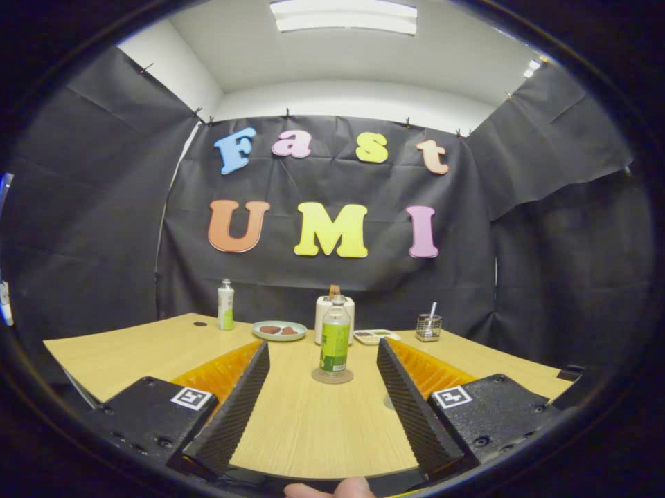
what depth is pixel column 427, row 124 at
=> 116.7 centimetres
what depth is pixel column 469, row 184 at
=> 107.4 centimetres
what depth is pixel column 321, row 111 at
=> 114.3 centimetres
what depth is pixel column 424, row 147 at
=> 110.5 centimetres
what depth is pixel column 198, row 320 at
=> 72.5 centimetres
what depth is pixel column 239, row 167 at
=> 103.5 centimetres
